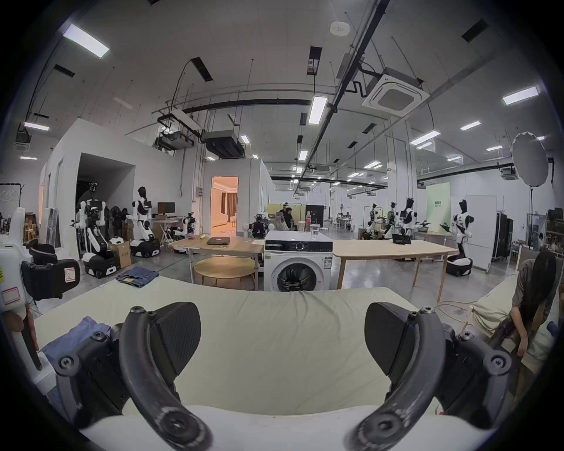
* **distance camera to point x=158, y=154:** 436 cm
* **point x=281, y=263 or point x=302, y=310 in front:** point x=302, y=310
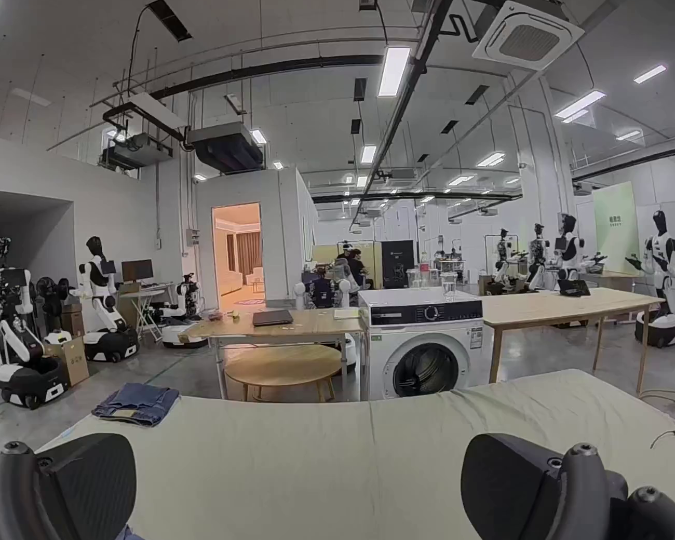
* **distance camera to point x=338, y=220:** 843 cm
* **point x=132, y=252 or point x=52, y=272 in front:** point x=52, y=272
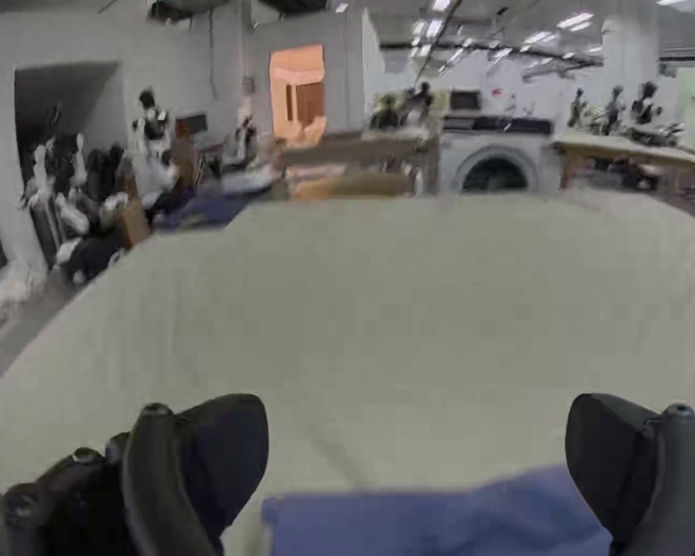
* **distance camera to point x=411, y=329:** 43 cm
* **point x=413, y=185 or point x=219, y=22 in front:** point x=413, y=185
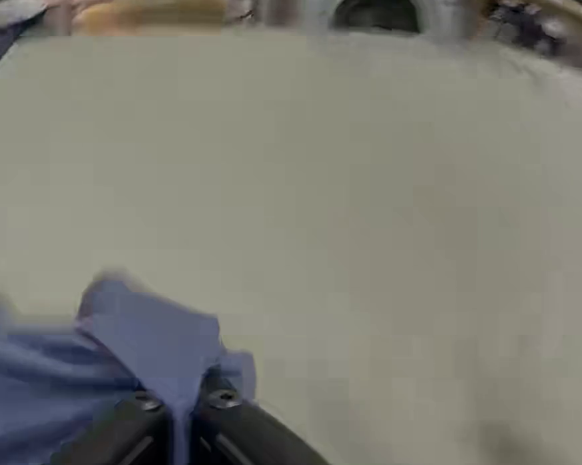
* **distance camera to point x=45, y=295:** 25 cm
